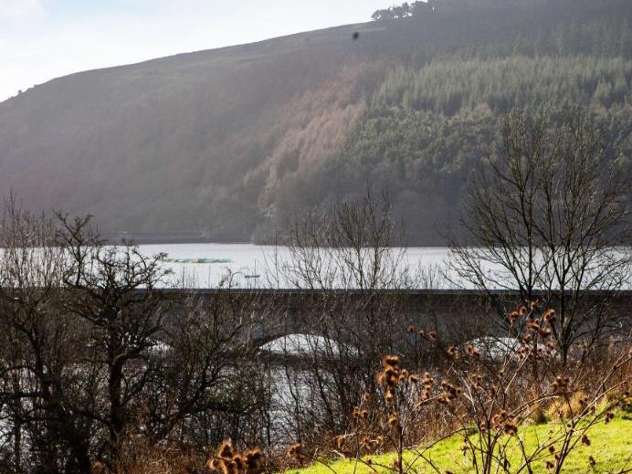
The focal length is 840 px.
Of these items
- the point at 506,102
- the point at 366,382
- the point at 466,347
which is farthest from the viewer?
the point at 506,102

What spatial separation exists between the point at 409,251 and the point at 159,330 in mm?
28295

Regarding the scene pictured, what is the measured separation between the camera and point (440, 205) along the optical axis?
65216 millimetres

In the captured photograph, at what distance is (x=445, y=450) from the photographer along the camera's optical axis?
13432 millimetres

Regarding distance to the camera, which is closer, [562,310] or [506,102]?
[562,310]

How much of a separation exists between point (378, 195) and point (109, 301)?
4286cm

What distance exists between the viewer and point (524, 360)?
15.4 feet

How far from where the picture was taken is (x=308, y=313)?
36825 mm

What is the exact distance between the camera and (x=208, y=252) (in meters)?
66.7

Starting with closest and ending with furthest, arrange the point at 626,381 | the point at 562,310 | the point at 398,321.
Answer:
the point at 626,381
the point at 562,310
the point at 398,321

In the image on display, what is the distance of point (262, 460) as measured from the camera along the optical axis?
2626mm

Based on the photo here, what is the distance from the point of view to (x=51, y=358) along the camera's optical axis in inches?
1121

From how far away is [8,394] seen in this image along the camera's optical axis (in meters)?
24.5

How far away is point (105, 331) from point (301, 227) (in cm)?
2344

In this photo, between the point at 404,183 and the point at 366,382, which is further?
the point at 404,183

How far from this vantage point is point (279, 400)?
35.5 m

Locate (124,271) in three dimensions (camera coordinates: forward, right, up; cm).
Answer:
(2577, -576, -107)

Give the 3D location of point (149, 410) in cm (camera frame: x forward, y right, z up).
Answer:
(2618, -516, -540)

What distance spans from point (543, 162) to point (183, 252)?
4865cm

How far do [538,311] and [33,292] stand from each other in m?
17.7

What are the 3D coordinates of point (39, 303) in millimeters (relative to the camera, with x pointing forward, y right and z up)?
(29204, -9386, -2300)

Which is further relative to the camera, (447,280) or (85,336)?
(447,280)

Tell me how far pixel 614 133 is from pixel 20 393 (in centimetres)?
5442
